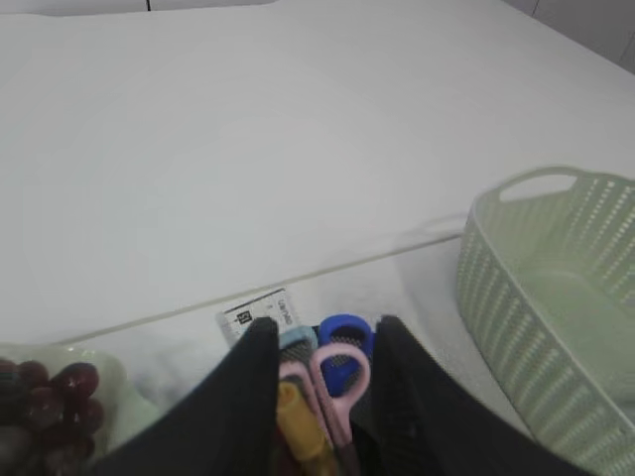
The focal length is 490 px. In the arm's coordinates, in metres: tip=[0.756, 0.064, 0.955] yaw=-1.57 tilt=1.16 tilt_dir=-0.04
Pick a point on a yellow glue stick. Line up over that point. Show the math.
Yellow glue stick: pixel (298, 426)
Spot straight below the gripper: below the picture
Gap right in the picture ≈ -0.002 m
Gap up in the picture ≈ 0.016 m
Picture right, in the arm's axes = (cos(yaw), sin(yaw)) = (cos(-1.57), sin(-1.57)) = (0.001, -1.000)
Picture up, in the arm's axes = (-sin(yaw), cos(yaw)) = (1.000, 0.001)
Move = gap right * picture right + gap up * picture up = -0.002 * (0.001, -1.000) + 0.016 * (1.000, 0.001) = (0.016, 0.002) m
Goal = tip + move = (0.756, 0.064) + (0.016, 0.002) = (0.772, 0.066) m
Distance to move = sqrt(0.016^2 + 0.002^2) = 0.016 m
Already lined up (within 0.02 m)? 0.016 < 0.02, so yes
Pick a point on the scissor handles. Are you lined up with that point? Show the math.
Scissor handles: pixel (343, 369)
Spot straight below the gripper: below the picture
Gap right in the picture ≈ 0.019 m
Gap up in the picture ≈ 0.050 m
Picture right, in the arm's axes = (cos(yaw), sin(yaw)) = (cos(-1.57), sin(-1.57)) = (0.001, -1.000)
Picture up, in the arm's axes = (-sin(yaw), cos(yaw)) = (1.000, 0.001)
Move = gap right * picture right + gap up * picture up = 0.019 * (0.001, -1.000) + 0.050 * (1.000, 0.001) = (0.050, -0.019) m
Goal = tip + move = (0.756, 0.064) + (0.050, -0.019) = (0.806, 0.045) m
Distance to move = sqrt(0.050^2 + (-0.019)^2) = 0.053 m
Lined up (within 0.02 m)? 0.053 >= 0.02, so no
